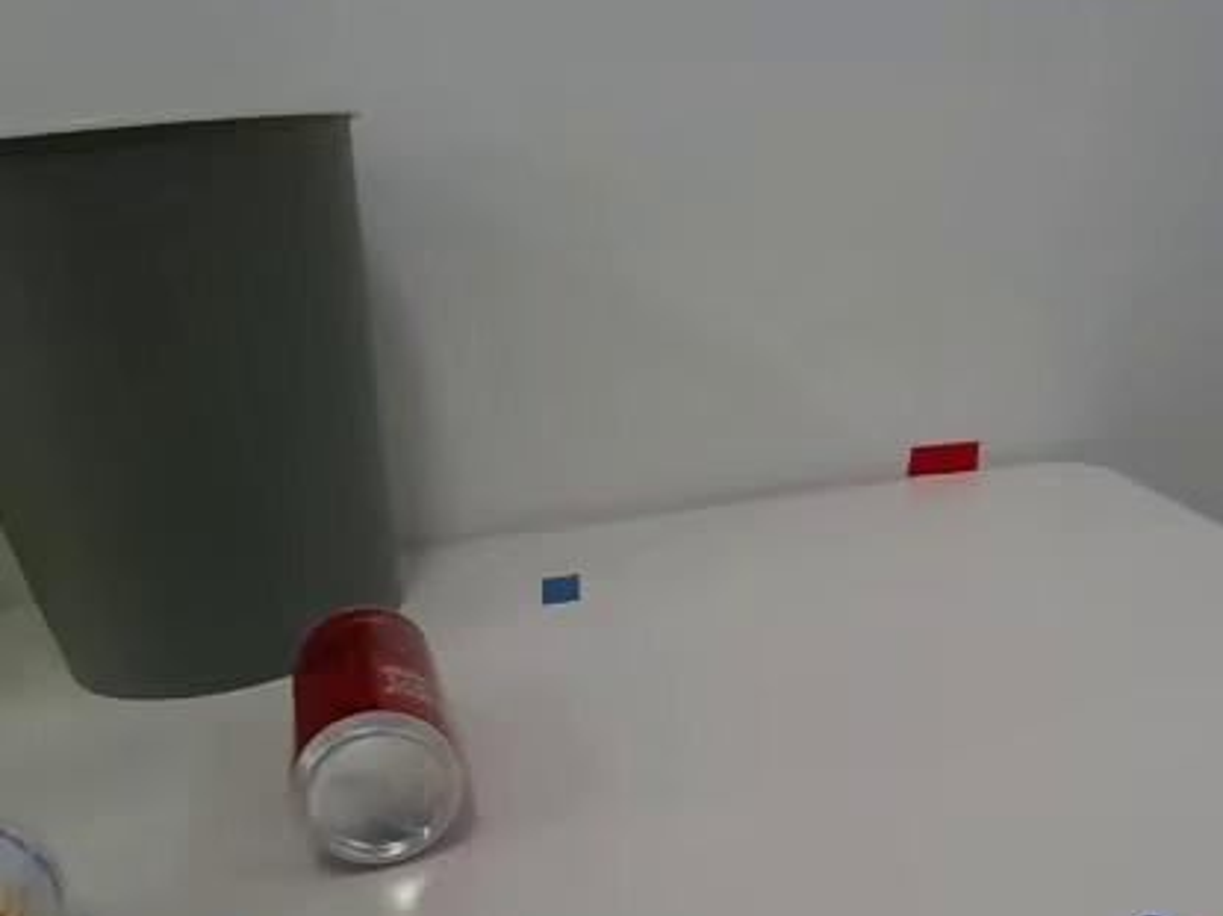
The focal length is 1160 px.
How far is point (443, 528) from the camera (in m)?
0.69
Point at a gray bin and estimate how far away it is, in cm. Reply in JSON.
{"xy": [190, 425], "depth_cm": 46.3}
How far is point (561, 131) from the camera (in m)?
0.60
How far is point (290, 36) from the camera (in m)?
0.56
